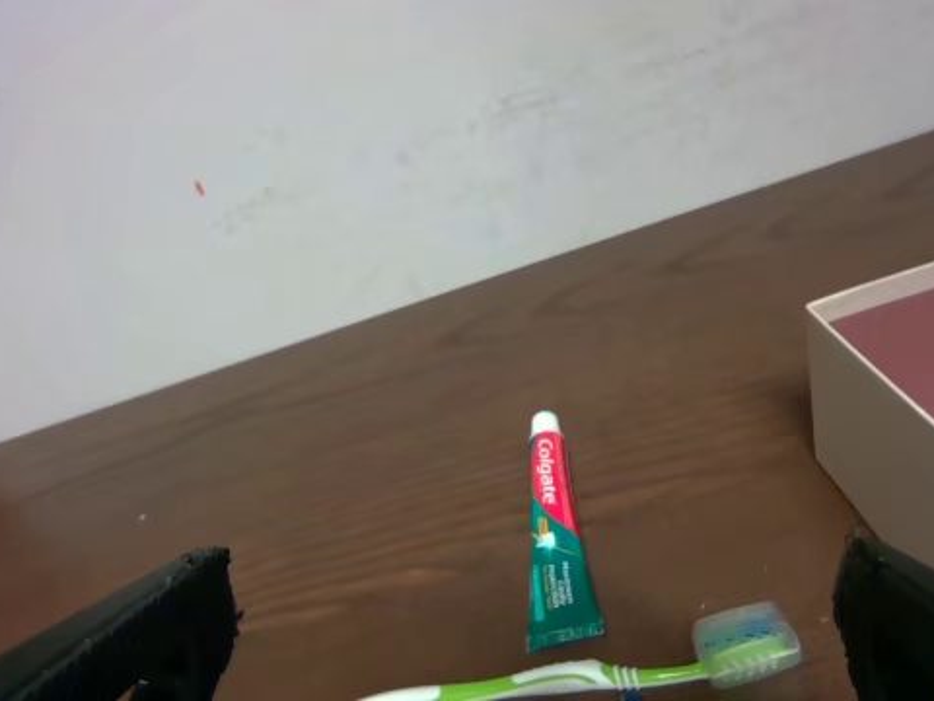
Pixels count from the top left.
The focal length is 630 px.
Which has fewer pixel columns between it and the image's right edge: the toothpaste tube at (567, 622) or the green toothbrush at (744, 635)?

the green toothbrush

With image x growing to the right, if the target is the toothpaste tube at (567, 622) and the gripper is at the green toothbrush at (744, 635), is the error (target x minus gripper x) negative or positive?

negative

